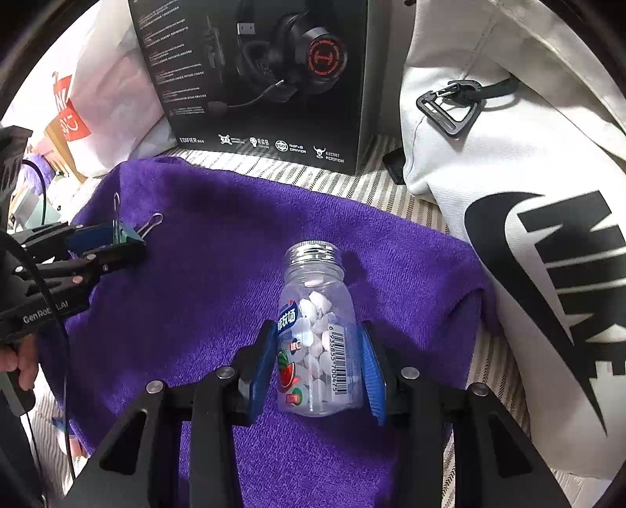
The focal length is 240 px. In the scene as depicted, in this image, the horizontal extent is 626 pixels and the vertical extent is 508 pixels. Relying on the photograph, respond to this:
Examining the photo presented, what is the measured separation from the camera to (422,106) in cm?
9.8

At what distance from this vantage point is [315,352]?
9.1cm

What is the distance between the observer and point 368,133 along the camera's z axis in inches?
6.94

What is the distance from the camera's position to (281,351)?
9.7 cm

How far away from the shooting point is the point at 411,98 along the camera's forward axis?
0.375 feet

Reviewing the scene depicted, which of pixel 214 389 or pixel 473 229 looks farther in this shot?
pixel 473 229

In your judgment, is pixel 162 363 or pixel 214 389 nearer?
pixel 214 389

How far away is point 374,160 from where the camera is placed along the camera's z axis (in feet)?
0.655

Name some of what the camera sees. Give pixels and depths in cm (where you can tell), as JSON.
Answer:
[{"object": "white Nike bag", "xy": [528, 234]}, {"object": "black headset box", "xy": [254, 78], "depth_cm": 13.0}]

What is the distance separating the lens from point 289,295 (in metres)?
0.107

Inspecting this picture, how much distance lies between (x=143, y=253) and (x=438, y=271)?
7.89 inches

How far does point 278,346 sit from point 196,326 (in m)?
0.063

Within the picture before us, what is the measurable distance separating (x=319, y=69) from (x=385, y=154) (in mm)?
110

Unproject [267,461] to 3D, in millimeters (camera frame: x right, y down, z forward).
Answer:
(-26, 102, 93)

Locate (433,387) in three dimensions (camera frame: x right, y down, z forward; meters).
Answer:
(0.038, 0.040, 0.066)

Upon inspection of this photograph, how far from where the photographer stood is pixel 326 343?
9.3 cm

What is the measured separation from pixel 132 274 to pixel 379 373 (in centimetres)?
18.3

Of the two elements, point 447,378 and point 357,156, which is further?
point 357,156
